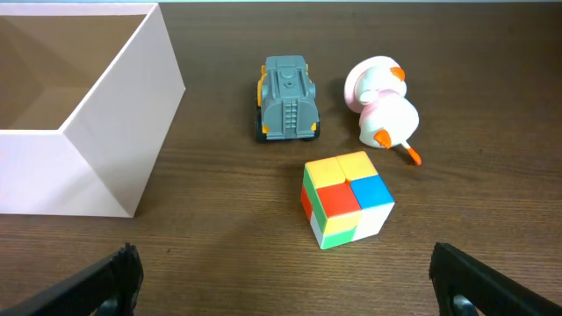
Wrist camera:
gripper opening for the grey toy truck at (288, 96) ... 5.3 centimeters
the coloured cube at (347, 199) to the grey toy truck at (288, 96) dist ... 10.0 centimeters
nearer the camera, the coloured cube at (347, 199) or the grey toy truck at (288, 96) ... the coloured cube
